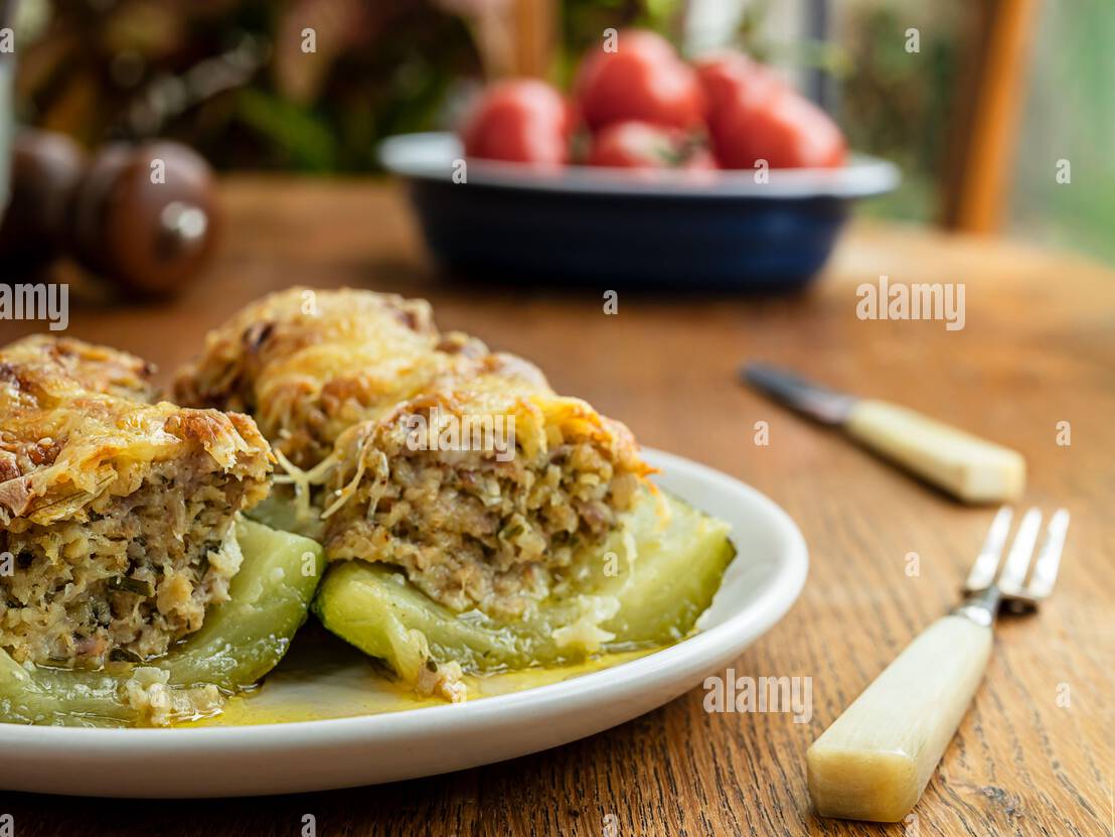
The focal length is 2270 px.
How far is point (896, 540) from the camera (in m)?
0.578
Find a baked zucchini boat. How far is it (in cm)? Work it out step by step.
Location: (455, 493)
Edge pixels: (211, 335), (686, 635)
Size in the image = sqrt((686 - 211)**2 + (635 - 335)**2) = 562 px
Physical size ~ 11.6 cm
Distance from the camera = focal length * physical size / size in the image = 2270 * 11.6 / 562 = 46.9 cm
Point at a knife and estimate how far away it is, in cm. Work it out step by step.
Location: (902, 438)
Edge pixels: (743, 367), (1022, 487)
Size in the image = sqrt((1022 - 743)**2 + (487 - 367)**2) = 304 px
Physical size ~ 8.6 cm
Distance from the camera = focal length * physical size / size in the image = 2270 * 8.6 / 304 = 64.2 cm
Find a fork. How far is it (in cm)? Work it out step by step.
Location: (930, 684)
Edge pixels: (830, 815), (1063, 509)
Size in the image = sqrt((1063 - 830)**2 + (815 - 509)**2) = 385 px
Physical size ~ 7.5 cm
Distance from the camera = focal length * physical size / size in the image = 2270 * 7.5 / 385 = 44.2 cm
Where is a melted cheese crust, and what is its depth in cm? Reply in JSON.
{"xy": [43, 441], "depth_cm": 44.6}
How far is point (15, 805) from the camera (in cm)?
42.6
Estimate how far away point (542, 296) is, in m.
0.884
